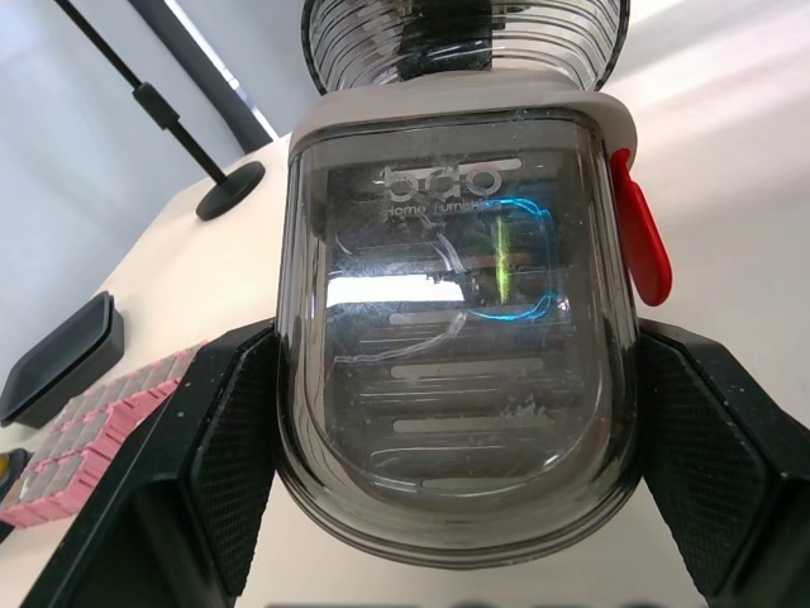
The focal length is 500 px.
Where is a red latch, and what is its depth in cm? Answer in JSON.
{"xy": [656, 271], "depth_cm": 9.9}
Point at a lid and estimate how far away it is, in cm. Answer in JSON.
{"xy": [457, 326], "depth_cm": 8.5}
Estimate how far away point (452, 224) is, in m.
0.091
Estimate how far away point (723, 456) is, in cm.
6.3
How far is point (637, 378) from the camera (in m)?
0.083
